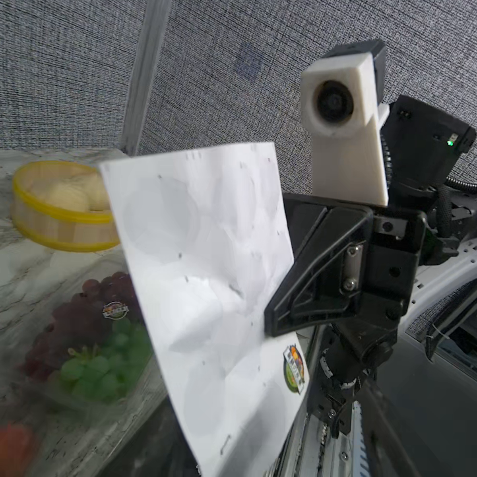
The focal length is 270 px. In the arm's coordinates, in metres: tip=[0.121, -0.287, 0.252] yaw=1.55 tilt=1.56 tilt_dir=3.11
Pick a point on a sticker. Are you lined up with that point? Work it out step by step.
Sticker: pixel (292, 356)
Going straight down, the gripper lands at: (256, 413)
Gap right in the picture ≈ 0.018 m
Gap up in the picture ≈ 0.031 m
Picture right, in the arm's axes = (cos(yaw), sin(yaw)) = (cos(1.55), sin(1.55)) = (0.021, 1.000)
Picture up, in the arm's axes = (-sin(yaw), cos(yaw)) = (-1.000, 0.021)
Move = gap right · picture right + gap up · picture up = 0.018 · (0.021, 1.000) + 0.031 · (-1.000, 0.021) = (-0.031, 0.019) m
New position = tip + move = (0.121, -0.287) + (-0.031, 0.019) = (0.090, -0.268) m
Length of the move = √((-0.031)² + 0.019²) = 0.036 m
Lined up (within 0.02 m)? 0.036 ≥ 0.02, so no
